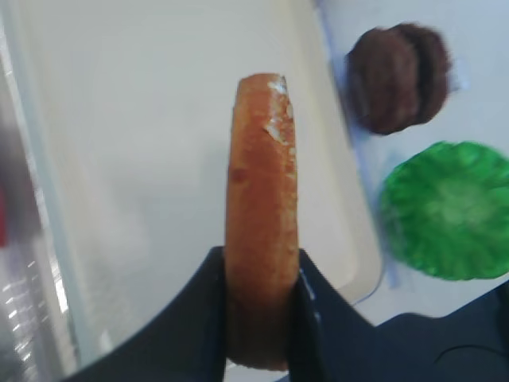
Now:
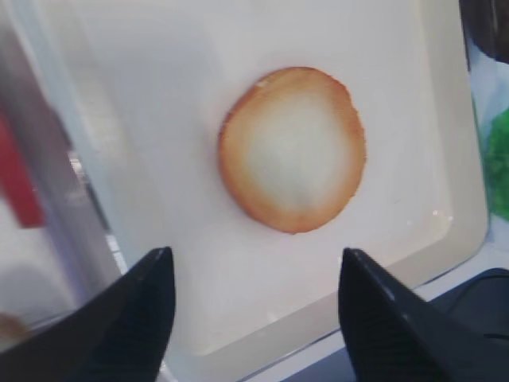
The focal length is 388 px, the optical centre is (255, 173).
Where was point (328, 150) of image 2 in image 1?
hidden
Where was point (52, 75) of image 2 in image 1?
[38, 151]
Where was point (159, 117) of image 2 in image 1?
[113, 177]
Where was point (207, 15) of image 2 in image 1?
[148, 108]
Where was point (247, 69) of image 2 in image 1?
[179, 142]
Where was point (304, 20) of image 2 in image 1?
[220, 108]
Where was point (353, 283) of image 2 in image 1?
on the gripper
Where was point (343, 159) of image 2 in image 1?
hidden
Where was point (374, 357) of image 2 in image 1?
on the gripper
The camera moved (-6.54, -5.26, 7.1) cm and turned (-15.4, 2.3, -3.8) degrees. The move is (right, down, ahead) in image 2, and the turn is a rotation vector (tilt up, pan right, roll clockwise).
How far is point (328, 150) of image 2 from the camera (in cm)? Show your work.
Same point in image 1: hidden, so can't triangulate
Depth by eye ≈ 25.1 cm
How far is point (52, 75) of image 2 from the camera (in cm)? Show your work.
Same point in image 1: (38, 151)
Lens distortion: small
With the camera's turn undone = (38, 151) rotated by (15.4, -2.3, 3.8) degrees = (9, 24)
Disparity in y = 24 - 75 = -51 px
Pixels from centre = 24 - 173 = -149 px
Depth = (focal length · move down - pixels from centre · move ahead) / disparity = (388 · (-5.26) - (-149) · 7.1) / (-51) = (-2040.88 - (-1057.9)) / (-51) = -982.98 / (-51) = 19.3 cm
